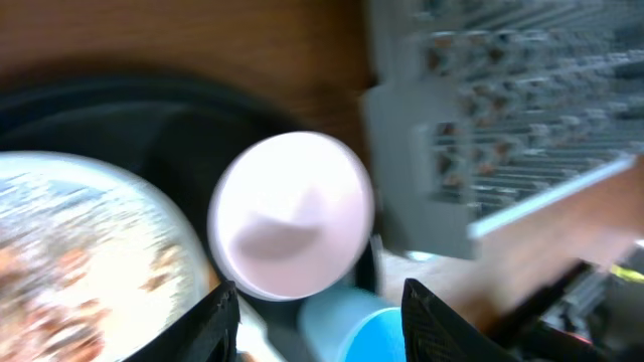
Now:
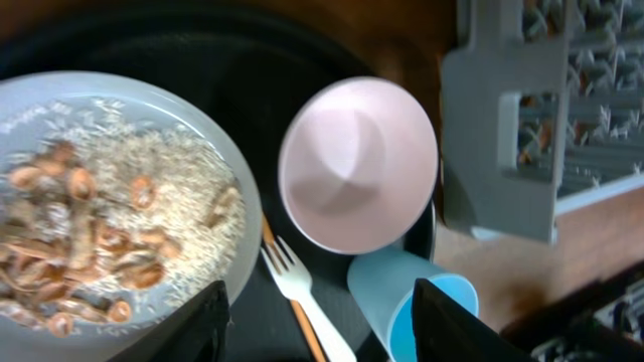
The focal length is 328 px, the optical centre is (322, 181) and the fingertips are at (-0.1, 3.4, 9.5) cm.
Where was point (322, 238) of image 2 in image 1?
[269, 287]
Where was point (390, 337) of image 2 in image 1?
out of view
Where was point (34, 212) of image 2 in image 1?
out of view
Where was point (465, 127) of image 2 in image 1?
[391, 159]
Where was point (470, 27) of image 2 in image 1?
[386, 67]
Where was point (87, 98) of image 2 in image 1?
[11, 178]
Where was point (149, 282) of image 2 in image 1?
[88, 356]
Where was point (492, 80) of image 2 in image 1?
[408, 114]
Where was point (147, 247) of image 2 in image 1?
[82, 321]
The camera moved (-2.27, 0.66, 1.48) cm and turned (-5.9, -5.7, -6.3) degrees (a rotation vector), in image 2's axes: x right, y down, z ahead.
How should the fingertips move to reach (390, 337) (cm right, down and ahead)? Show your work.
Match in image 1: out of view, so can't triangulate
Depth by eye ≈ 22.2 cm
Right of the camera = (x - centre x) * depth / focal length = (390 - 322) * 22.2 / 328 = 4.6 cm
Down from the camera = (y - centre y) * depth / focal length = (337 - 181) * 22.2 / 328 = 10.6 cm
Offset = (right, down, depth) - fingertips = (4.6, 10.6, 22.2) - (-0.1, 3.4, 9.5) = (4.7, 7.2, 12.7) cm
Would the fingertips close on that exact spot? no
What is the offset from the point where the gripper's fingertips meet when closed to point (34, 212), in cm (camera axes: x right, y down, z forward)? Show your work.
Match in image 1: out of view, so can't triangulate
Depth by eye ≈ 18.3 cm
Right of the camera ≈ -16.3 cm
Down from the camera ≈ 1.8 cm
Offset = (right, down, depth) - fingertips = (-16.3, 1.8, 18.3) - (-0.1, 3.4, 9.5) = (-16.2, -1.6, 8.8) cm
Would the fingertips close on that exact spot? no
